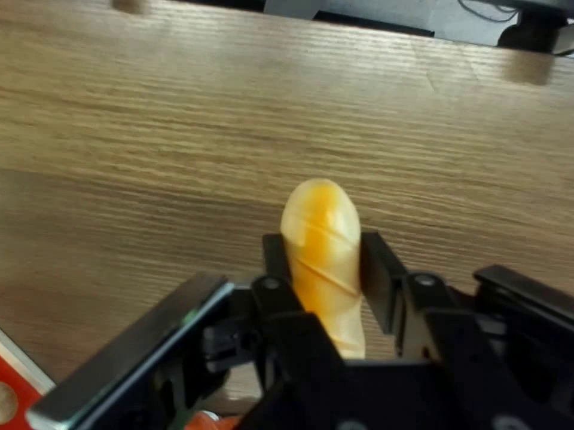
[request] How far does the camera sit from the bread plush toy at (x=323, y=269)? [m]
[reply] Close to 0.154 metres.
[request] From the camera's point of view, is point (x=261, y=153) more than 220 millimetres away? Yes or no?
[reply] yes
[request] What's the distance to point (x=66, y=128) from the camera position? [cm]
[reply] Roughly 28.6 centimetres.
